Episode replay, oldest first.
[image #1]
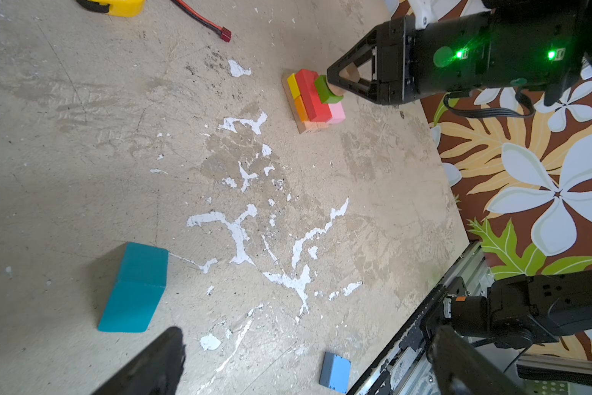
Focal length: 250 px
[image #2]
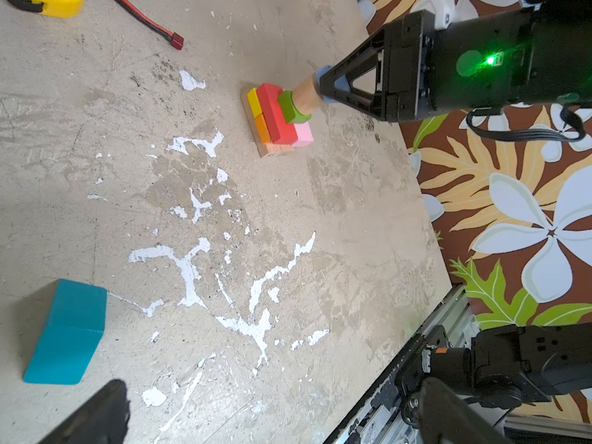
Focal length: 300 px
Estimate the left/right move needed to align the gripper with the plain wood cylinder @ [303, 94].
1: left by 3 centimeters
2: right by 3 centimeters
2
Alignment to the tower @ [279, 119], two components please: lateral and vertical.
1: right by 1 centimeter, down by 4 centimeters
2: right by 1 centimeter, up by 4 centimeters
2
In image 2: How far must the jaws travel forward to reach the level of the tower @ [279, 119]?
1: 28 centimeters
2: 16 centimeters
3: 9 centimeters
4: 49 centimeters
1
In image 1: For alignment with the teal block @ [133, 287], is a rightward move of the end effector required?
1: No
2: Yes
1
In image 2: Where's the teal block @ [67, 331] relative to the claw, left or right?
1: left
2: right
1
